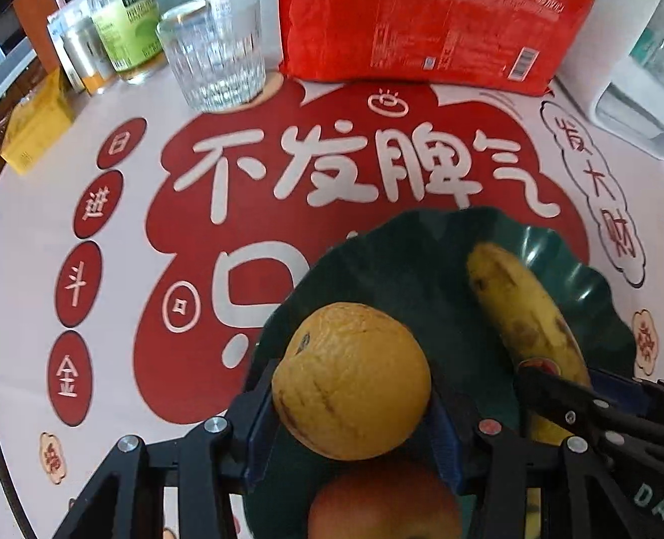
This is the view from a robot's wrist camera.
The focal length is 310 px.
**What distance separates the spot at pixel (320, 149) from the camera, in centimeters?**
20.1cm

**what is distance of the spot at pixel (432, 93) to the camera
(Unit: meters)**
0.232m

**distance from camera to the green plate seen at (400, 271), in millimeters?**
147mm

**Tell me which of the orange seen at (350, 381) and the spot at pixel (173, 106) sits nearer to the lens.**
the orange seen at (350, 381)

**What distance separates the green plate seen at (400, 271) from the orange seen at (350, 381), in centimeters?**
7.9cm

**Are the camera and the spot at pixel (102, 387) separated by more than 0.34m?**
no

